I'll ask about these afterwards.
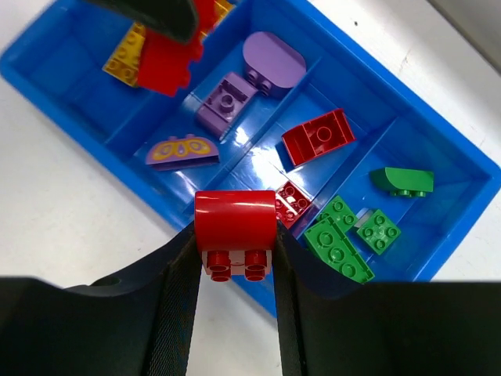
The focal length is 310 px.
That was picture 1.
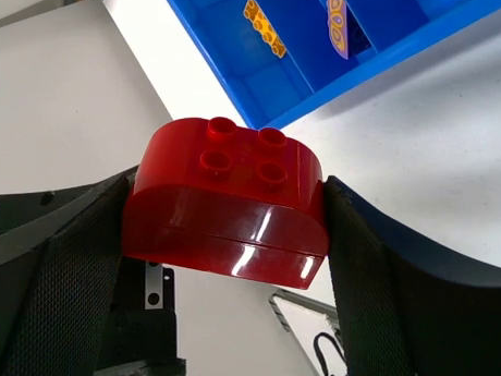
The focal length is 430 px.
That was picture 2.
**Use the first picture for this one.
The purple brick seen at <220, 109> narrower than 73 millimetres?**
Yes.

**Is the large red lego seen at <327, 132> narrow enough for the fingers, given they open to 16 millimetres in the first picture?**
No.

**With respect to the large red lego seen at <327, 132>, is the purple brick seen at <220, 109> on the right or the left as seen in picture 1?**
Left.

